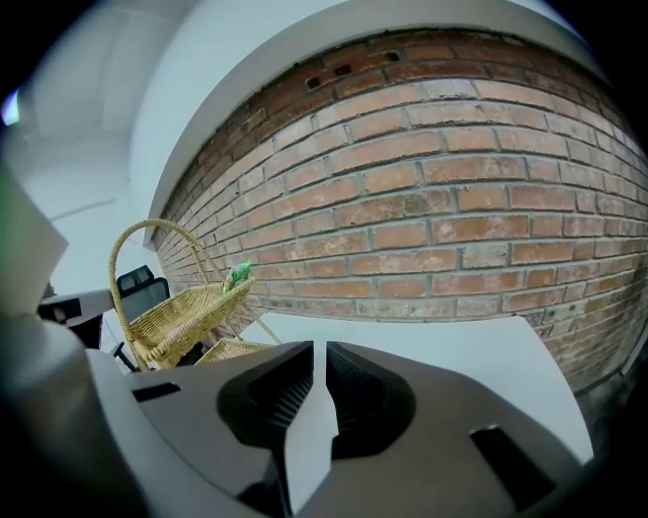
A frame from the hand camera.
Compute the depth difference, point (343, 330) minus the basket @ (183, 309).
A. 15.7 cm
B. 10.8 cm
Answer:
A
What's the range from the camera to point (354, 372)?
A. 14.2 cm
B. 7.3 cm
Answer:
B
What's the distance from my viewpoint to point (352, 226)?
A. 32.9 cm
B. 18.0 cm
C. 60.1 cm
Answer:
A
